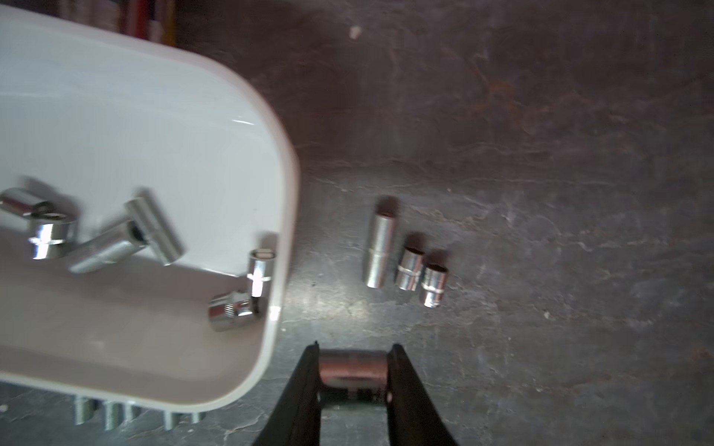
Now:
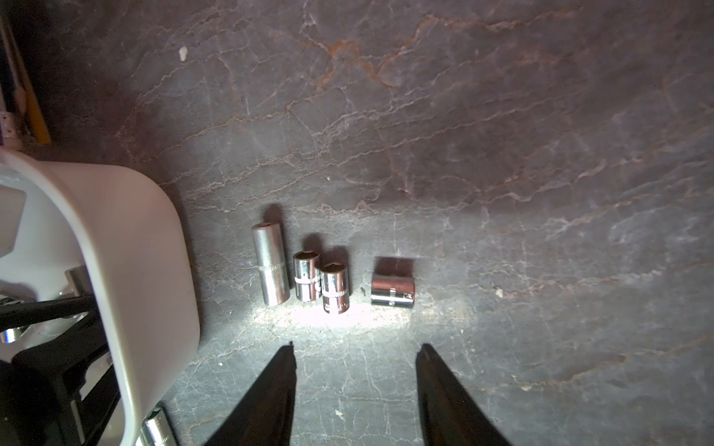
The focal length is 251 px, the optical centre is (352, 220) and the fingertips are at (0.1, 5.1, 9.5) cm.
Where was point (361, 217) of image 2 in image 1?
[464, 230]
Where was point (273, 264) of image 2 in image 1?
[384, 251]
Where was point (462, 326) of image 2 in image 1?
[511, 334]
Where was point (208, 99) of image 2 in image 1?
[364, 83]
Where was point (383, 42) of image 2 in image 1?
[532, 96]
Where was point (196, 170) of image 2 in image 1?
[328, 143]
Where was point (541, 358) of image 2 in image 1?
[558, 369]
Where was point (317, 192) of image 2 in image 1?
[435, 198]
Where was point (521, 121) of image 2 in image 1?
[606, 192]
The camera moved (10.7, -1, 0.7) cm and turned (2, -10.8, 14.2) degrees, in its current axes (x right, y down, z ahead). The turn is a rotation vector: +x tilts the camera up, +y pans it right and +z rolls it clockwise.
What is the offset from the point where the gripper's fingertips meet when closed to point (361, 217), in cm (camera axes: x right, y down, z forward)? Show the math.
In image 1: (464, 230)
Lens distortion: small
With the camera's turn undone = (464, 230) rotated by (-2, 10.8, -14.2) degrees = (526, 203)
Shift in x = 526 − 361 = 165 px
Pixels from centre = 526 − 352 = 174 px
Depth = (focal length × move right − pixels from centre × move ahead) ÷ shift = (251 × 10.7 − 174 × 0.7) ÷ 165 = (2685.7 − 121.8) ÷ 165 = 2563.9 ÷ 165 = 15.5 cm
Right of the camera = (x − centre x) × depth ÷ focal length = (361 − 352) × 15.5 ÷ 251 = 0.6 cm
Down from the camera = (y − centre y) × depth ÷ focal length = (217 − 220) × 15.5 ÷ 251 = -0.2 cm
From the fingertips = (right, down, depth) − fingertips = (0.6, -0.2, 15.5) − (0.1, 5.1, 9.5) = (0.5, -5.3, 6.0) cm
Would the fingertips close on that exact spot? no
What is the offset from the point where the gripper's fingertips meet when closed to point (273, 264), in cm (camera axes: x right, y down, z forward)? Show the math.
In image 1: (384, 251)
Lens distortion: small
With the camera's turn undone = (384, 251) rotated by (-2, 10.8, -14.2) degrees = (442, 246)
Shift in x = 442 − 273 = 169 px
Pixels from centre = 442 − 352 = 90 px
Depth = (focal length × move right − pixels from centre × move ahead) ÷ shift = (251 × 10.7 − 90 × 0.7) ÷ 169 = (2685.7 − 63) ÷ 169 = 2622.7 ÷ 169 = 15.5 cm
Right of the camera = (x − centre x) × depth ÷ focal length = (273 − 352) × 15.5 ÷ 251 = -4.9 cm
Down from the camera = (y − centre y) × depth ÷ focal length = (264 − 220) × 15.5 ÷ 251 = 2.7 cm
From the fingertips = (right, down, depth) − fingertips = (-4.9, 2.7, 15.5) − (0.1, 5.1, 9.5) = (-5.0, -2.4, 6.0) cm
Would the fingertips close on that exact spot? no
